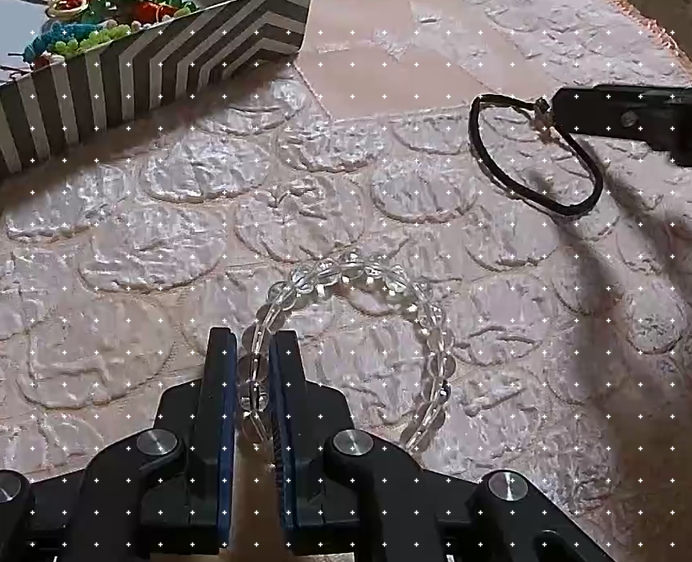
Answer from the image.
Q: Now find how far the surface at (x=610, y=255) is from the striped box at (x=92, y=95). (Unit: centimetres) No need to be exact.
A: A straight line from the striped box at (x=92, y=95) to the surface at (x=610, y=255) would be 20 centimeters long.
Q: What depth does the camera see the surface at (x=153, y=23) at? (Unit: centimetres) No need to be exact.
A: Looking through the camera, the surface at (x=153, y=23) is about 18 centimeters away.
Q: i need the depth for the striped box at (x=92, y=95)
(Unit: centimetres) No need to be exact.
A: The striped box at (x=92, y=95) appears at a camera distance of 14 centimeters.
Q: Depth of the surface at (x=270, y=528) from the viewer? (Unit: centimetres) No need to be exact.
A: The distance from the camera to the surface at (x=270, y=528) is 11 centimeters.
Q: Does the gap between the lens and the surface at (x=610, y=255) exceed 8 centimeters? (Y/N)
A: Y
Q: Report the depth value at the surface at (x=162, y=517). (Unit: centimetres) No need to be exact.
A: The estimated depth of the surface at (x=162, y=517) from the camera is 6 centimeters.
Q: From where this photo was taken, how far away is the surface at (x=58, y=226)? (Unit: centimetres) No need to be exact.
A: The camera sees the surface at (x=58, y=226) at a depth of 13 centimeters.
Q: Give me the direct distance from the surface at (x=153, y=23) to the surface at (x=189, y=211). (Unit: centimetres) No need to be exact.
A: Taking depth into account, the surface at (x=153, y=23) and the surface at (x=189, y=211) are 10 centimeters apart.
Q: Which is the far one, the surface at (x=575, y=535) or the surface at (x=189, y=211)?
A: Looking at the surface at (x=575, y=535) and the surface at (x=189, y=211), the one further back is the surface at (x=189, y=211).
